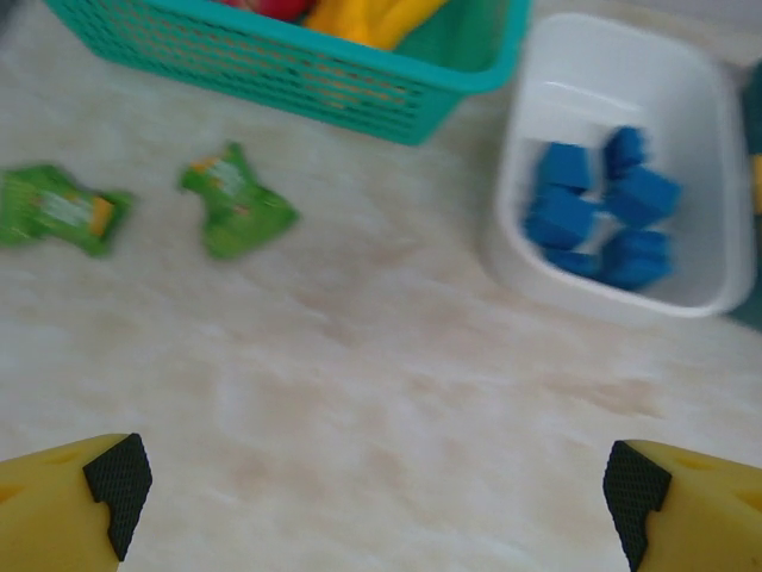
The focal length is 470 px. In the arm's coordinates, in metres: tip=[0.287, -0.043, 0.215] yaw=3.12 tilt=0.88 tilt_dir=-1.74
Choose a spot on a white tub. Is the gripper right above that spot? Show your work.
White tub: at (512, 257)
Going straight down, the gripper lands at: (317, 484)
Gap right in the image ≈ 0.115 m
Gap up in the image ≈ 0.135 m
Image right, in the arm's axes = (cos(yaw), sin(yaw)) = (cos(3.12), sin(3.12)) = (-1.000, 0.022)
Image up, in the arm's axes = (-sin(yaw), cos(yaw)) = (-0.022, -1.000)
Move = gap right · image right + gap up · image up = 0.115 · (-1.000, 0.022) + 0.135 · (-0.022, -1.000) = (-0.118, -0.132) m
Goal = tip + move = (0.287, -0.043) + (-0.118, -0.132) = (0.169, -0.175) m
Distance to move = √((-0.118)² + (-0.132)²) = 0.177 m
Lined up (within 0.02 m)? 0.177 ≥ 0.02, so no
